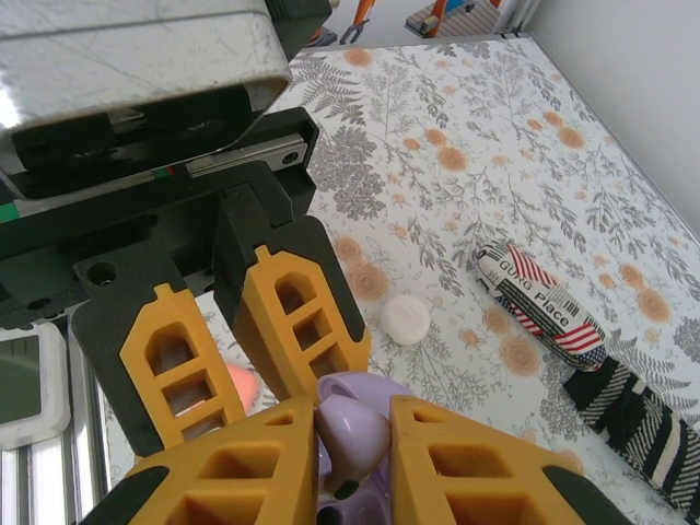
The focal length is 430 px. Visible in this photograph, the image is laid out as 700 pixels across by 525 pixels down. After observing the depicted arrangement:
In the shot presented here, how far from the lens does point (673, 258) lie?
21.29 inches

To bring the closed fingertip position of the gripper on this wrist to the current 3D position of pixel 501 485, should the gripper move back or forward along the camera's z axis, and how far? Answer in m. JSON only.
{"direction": "back", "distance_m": 0.034}

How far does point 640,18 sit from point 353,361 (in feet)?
2.49

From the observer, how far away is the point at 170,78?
5.6 centimetres

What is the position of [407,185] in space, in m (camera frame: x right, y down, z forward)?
(0.068, -0.093, 0.525)

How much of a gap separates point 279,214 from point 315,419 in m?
0.06

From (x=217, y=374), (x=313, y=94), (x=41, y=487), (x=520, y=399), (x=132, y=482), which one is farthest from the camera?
(x=313, y=94)

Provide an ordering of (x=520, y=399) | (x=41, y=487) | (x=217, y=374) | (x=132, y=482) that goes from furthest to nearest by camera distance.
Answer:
(x=520, y=399), (x=41, y=487), (x=217, y=374), (x=132, y=482)

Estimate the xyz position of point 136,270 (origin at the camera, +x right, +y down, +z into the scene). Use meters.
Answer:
(-0.052, 0.002, 0.103)

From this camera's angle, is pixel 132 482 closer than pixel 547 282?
Yes

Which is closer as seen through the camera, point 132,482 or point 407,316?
point 132,482

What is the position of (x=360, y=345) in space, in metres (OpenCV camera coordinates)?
(0.003, 0.024, 0.126)

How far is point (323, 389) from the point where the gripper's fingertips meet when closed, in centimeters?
2.1

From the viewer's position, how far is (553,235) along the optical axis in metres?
0.53

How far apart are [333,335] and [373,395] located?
0.02 metres

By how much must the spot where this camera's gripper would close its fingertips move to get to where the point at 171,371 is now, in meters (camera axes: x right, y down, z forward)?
(-0.043, -0.008, 0.007)

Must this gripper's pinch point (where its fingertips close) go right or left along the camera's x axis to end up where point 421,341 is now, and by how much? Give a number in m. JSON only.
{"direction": "right", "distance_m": 0.069}

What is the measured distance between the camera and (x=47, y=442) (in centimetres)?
33.0

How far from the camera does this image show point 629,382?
1.437 feet

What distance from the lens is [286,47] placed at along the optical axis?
81mm

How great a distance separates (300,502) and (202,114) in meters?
0.06

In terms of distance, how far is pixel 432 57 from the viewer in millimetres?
662

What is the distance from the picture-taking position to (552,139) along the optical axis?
2.018ft

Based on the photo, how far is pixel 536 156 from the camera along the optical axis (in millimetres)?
591

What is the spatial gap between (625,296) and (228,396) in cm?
52.5

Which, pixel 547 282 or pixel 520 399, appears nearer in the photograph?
pixel 520 399

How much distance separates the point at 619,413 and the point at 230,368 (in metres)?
0.37
